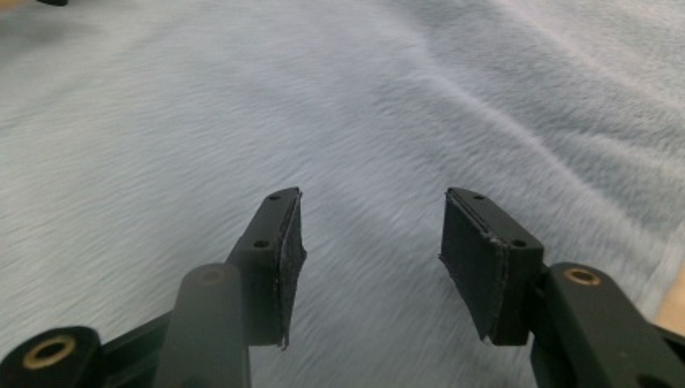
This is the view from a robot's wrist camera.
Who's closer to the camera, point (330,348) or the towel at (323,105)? Point (330,348).
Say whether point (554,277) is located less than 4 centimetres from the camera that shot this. Nope.
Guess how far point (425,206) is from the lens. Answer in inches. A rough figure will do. 5 inches.
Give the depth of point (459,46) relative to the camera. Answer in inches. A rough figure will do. 7 inches.
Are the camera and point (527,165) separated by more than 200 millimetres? Nope.
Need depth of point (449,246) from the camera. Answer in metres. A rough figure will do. 0.10 metres.
